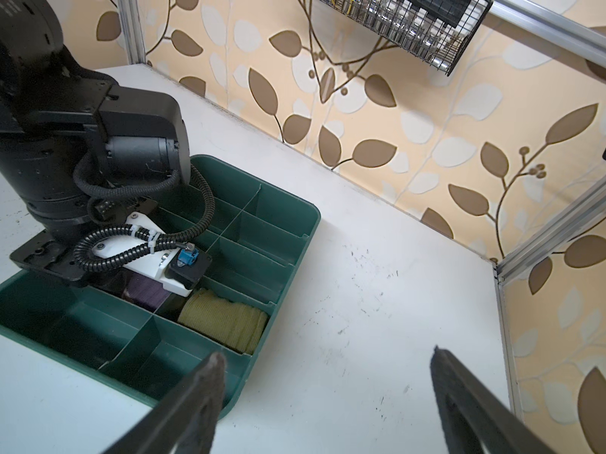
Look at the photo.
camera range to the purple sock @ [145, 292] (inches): 11.9
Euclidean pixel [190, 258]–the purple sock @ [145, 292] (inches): 3.1
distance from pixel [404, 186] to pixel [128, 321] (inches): 23.3
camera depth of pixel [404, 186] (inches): 24.8
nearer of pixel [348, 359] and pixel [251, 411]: pixel [251, 411]
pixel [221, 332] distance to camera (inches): 11.6
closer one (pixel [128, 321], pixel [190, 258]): pixel [190, 258]
